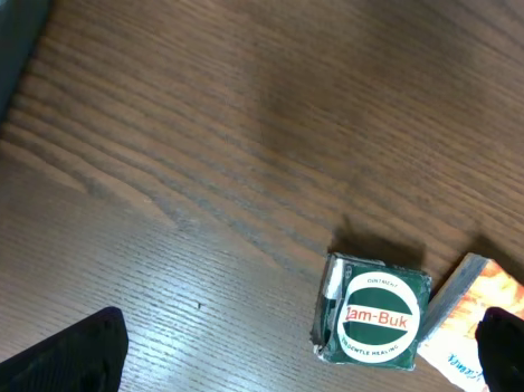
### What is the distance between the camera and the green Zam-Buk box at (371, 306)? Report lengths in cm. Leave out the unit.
21.4

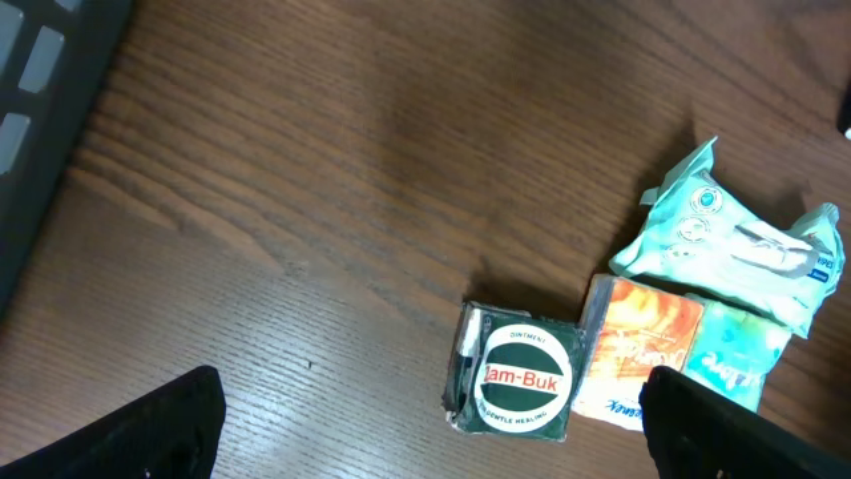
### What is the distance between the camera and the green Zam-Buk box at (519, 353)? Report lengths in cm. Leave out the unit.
21.5

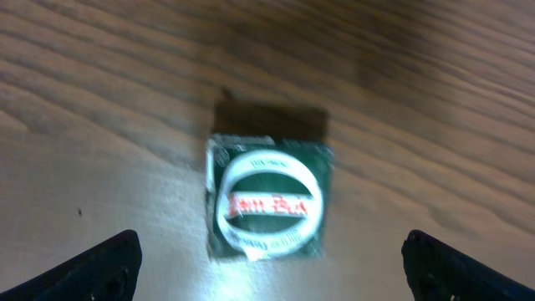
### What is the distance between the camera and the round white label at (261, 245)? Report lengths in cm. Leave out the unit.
13.8

